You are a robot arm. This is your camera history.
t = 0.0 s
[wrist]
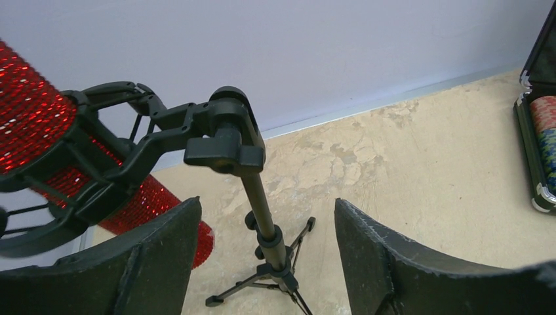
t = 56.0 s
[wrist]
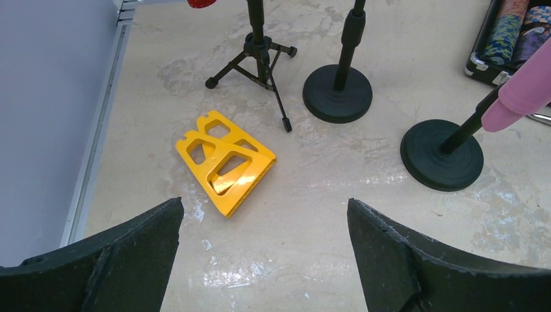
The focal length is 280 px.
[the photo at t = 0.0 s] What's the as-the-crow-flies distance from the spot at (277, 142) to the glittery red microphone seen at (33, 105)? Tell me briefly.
Straight line: 39.3 centimeters.
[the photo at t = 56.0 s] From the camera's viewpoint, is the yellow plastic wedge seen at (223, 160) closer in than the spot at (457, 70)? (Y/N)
Y
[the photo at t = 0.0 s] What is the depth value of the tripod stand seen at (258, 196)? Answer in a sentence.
It's 15.8 centimeters away.
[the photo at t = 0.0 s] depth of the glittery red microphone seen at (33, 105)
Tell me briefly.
Roughly 10.3 centimeters from the viewpoint.
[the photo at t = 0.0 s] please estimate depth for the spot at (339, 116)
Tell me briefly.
50.8 centimeters.
